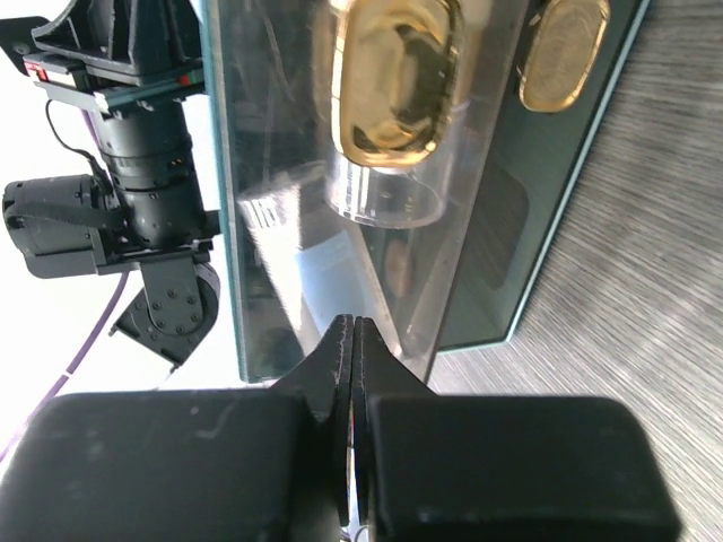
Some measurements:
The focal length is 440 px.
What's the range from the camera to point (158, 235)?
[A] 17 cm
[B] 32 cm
B
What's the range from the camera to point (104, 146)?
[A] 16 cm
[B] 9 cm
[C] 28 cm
C
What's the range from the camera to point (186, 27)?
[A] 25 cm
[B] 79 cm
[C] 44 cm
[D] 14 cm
A
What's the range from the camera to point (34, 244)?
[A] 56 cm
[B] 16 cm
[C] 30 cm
C
